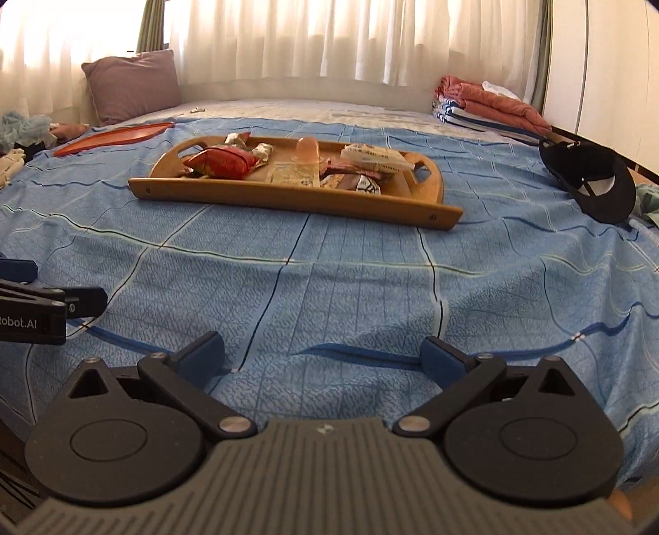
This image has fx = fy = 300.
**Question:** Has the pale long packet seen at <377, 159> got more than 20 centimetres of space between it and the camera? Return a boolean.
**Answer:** true

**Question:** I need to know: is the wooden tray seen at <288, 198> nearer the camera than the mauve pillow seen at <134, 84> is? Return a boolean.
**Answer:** true

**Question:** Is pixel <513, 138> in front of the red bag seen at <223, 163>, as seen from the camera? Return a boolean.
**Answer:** false

